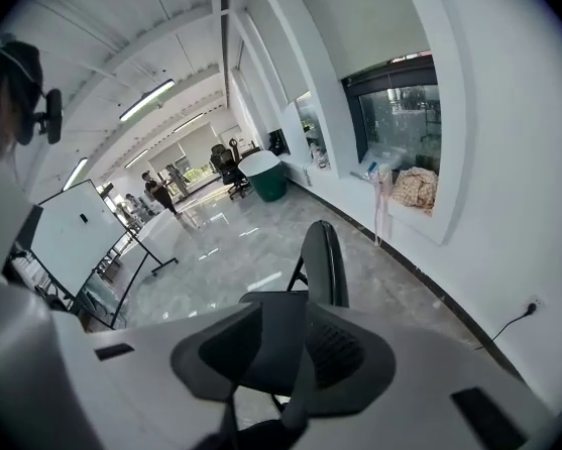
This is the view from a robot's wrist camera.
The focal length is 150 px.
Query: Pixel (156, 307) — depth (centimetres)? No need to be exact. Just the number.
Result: 146
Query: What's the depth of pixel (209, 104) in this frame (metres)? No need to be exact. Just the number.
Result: 3.52
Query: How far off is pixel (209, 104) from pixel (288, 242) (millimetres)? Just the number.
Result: 4697
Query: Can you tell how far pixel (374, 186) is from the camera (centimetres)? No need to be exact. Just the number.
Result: 84
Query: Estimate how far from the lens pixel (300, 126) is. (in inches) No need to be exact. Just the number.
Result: 70
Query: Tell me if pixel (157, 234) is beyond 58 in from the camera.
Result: Yes
